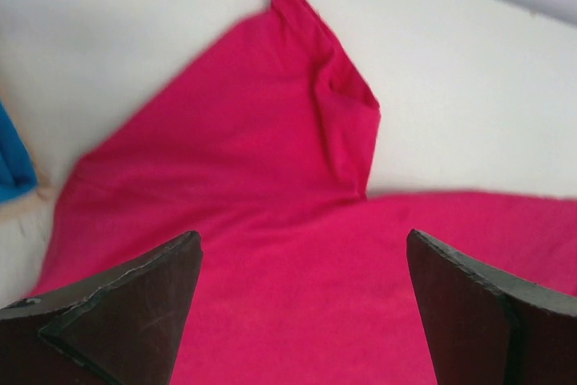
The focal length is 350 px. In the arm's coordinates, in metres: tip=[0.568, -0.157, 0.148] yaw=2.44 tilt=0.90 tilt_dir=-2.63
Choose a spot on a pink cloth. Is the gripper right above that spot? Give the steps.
Pink cloth: at (237, 160)
Where the gripper would land: (236, 214)
Offset right in the image ≈ 0.000 m
Offset up in the image ≈ 0.040 m
Image right, in the arm's axes = (cos(yaw), sin(yaw)) = (cos(2.44), sin(2.44)) = (-0.764, 0.645)
Image up, in the arm's axes = (-sin(yaw), cos(yaw)) = (-0.645, -0.764)
Move = offset right × image right + offset up × image up = 0.000 × (-0.764, 0.645) + 0.040 × (-0.645, -0.764) = (-0.026, -0.031) m
Target = tip + move = (0.568, -0.157) + (-0.026, -0.031) = (0.542, -0.188) m
Length of the move = √((-0.026)² + (-0.031)²) = 0.040 m
Lined up (within 0.02 m)? 0.040 ≥ 0.02, so no
